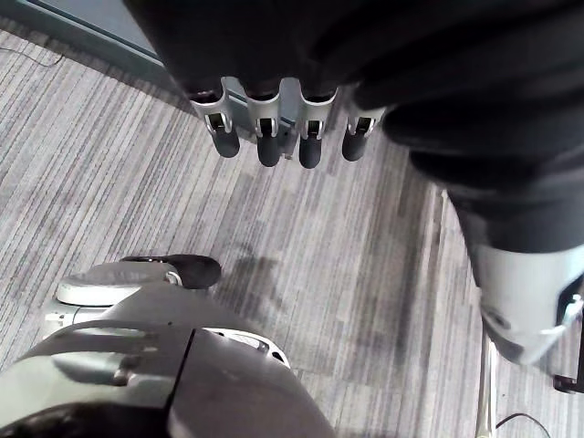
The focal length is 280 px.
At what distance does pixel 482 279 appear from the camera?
0.330ft

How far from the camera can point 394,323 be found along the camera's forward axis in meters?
0.677

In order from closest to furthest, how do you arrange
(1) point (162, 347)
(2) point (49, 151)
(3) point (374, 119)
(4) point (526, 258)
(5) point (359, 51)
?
(5) point (359, 51) → (4) point (526, 258) → (1) point (162, 347) → (3) point (374, 119) → (2) point (49, 151)

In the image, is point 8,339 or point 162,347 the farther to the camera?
point 8,339

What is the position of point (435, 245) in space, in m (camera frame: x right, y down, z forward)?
(0.367, 0.051, 0.754)

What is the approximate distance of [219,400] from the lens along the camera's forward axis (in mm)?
86

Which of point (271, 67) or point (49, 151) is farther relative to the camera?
point (49, 151)

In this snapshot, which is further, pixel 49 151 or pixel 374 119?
pixel 49 151

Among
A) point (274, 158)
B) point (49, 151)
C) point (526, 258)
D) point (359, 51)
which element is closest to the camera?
point (359, 51)

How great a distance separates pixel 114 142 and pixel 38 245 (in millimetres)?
223

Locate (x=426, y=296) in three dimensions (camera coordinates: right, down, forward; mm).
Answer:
(326, 178, 719)

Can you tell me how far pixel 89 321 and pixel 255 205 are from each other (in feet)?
1.629

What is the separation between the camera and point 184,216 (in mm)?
556

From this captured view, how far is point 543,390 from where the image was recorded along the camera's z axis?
32.87 inches

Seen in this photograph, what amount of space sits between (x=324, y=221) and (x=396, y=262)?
0.219 m

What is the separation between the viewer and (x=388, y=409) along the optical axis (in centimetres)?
64.1

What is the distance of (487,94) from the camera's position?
0.181 feet

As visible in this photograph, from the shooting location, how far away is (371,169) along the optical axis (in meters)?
0.728

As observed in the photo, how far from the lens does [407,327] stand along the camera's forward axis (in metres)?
0.687

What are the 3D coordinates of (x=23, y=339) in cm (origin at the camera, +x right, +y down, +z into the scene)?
(-45.3, 18.4, 44.7)

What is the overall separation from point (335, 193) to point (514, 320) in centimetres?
58.7

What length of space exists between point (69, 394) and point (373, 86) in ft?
0.388
